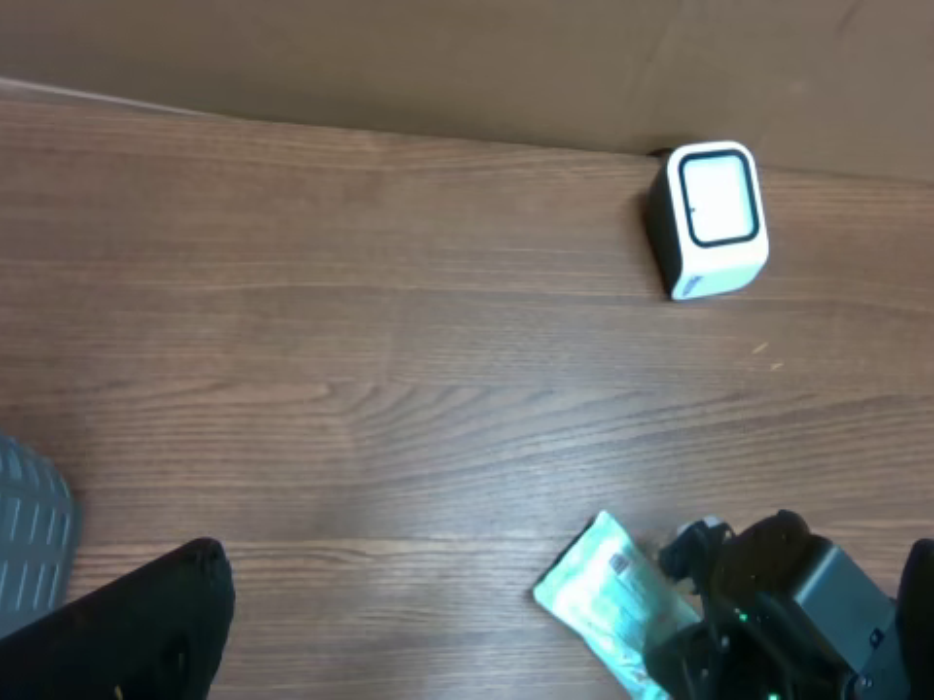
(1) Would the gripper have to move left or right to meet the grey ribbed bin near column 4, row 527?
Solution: Left
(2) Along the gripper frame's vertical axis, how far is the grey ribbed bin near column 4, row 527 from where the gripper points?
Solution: 16.6 centimetres down
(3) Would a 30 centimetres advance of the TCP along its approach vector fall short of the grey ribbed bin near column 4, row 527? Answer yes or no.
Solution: No
